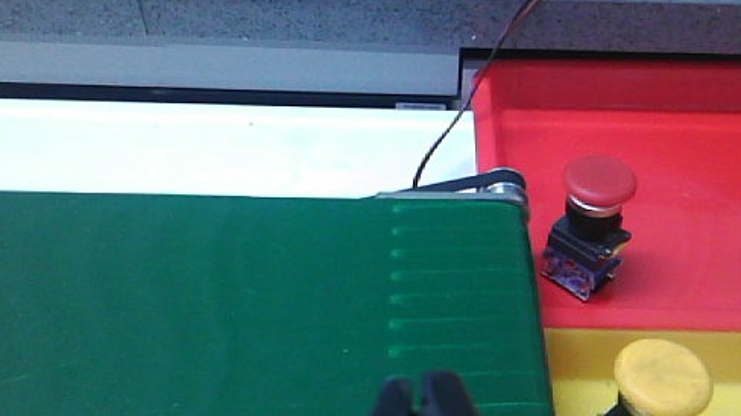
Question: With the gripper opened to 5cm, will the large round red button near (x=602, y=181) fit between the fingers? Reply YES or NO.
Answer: YES

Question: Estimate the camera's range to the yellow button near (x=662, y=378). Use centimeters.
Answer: ~29.4cm

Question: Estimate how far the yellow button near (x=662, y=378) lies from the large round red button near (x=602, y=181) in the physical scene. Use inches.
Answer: ~4.8in

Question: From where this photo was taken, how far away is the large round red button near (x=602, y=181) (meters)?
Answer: ~0.382m

